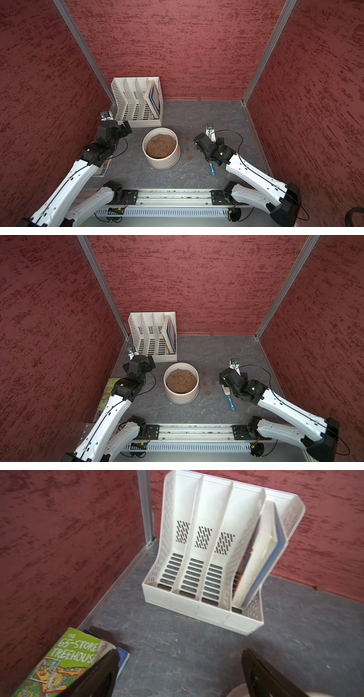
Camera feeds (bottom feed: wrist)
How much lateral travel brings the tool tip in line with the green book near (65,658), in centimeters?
Left by 24.8 cm.
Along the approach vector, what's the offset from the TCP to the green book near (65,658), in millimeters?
113 mm.
